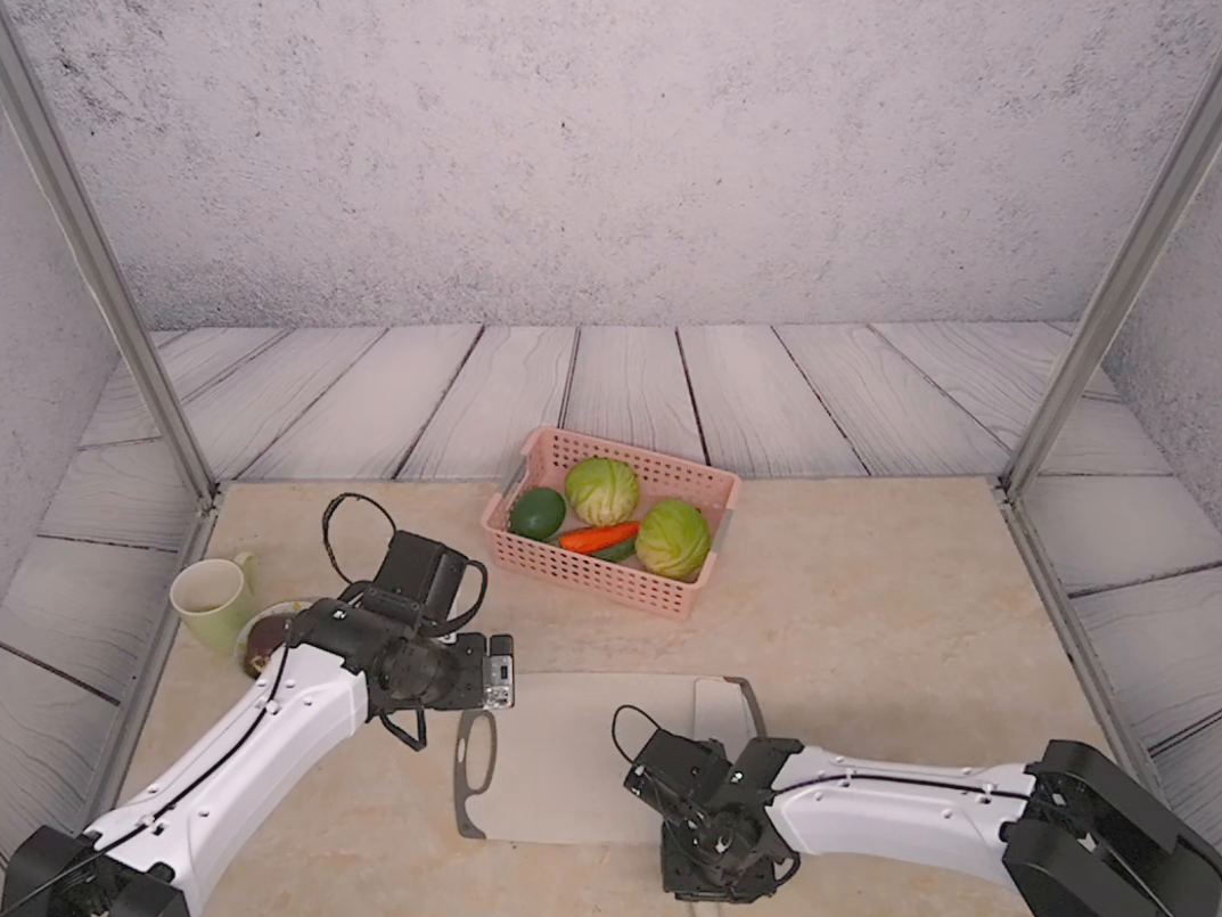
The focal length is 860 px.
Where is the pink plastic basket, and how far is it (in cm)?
(550, 455), 122.1 cm
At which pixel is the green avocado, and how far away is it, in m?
(536, 512), 1.144 m
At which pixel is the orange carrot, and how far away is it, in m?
(584, 542), 1.129 m
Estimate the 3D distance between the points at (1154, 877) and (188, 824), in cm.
52.6
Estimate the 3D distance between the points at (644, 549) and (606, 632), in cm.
11.5
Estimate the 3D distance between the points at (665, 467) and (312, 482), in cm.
51.3
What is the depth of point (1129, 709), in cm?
104.0
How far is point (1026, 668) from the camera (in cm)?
104.1
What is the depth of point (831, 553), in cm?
116.1
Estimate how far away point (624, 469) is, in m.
1.157
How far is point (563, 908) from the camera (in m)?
0.853
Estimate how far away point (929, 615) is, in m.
1.086
